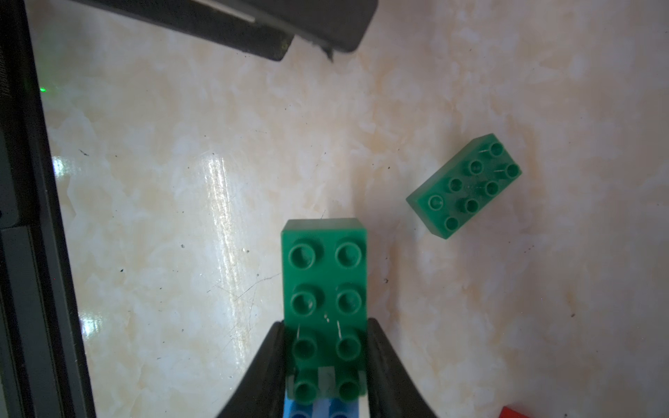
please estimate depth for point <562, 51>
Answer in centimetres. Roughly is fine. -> Somewhere near 17 centimetres.
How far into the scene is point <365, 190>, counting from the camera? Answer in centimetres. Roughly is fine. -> Depth: 17 centimetres.
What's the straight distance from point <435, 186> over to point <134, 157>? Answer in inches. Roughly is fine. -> ~8 inches
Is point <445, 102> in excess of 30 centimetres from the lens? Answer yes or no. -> no
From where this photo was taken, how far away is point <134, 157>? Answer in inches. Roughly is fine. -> Its depth is about 7 inches.
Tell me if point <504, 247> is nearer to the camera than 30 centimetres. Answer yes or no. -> yes
